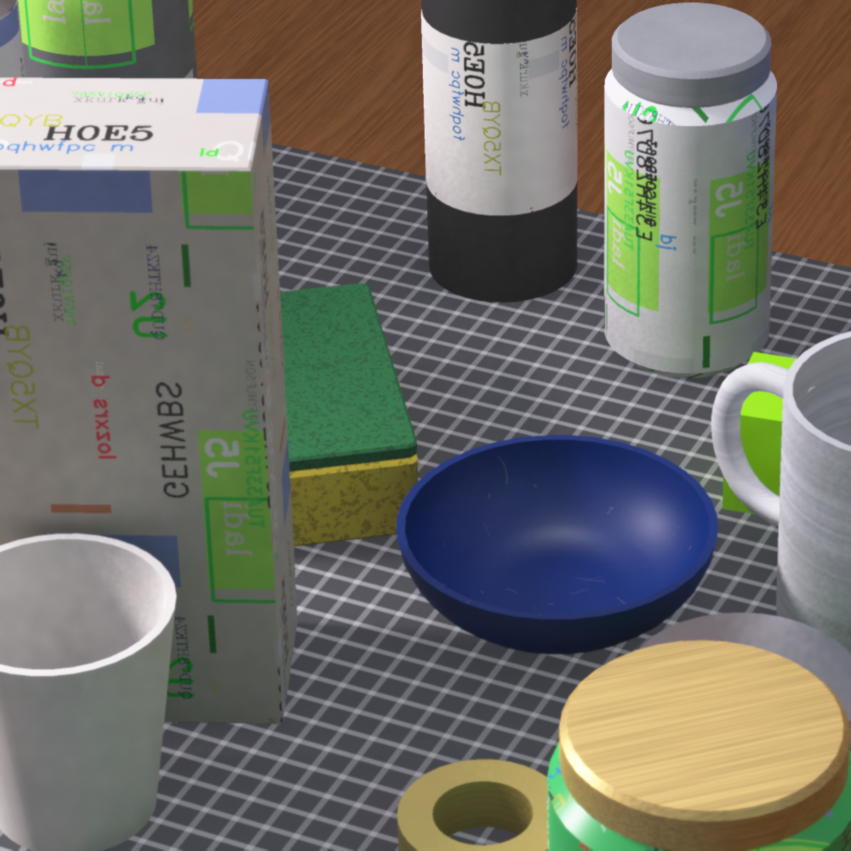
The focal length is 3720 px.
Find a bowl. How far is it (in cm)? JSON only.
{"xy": [556, 541], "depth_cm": 132.8}
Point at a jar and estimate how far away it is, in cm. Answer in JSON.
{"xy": [688, 189], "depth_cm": 137.2}
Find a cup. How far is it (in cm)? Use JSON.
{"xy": [85, 714], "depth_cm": 115.7}
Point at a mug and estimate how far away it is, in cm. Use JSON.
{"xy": [804, 479], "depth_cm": 123.9}
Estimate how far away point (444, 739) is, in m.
1.242
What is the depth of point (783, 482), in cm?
126.0
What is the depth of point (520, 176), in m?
1.443
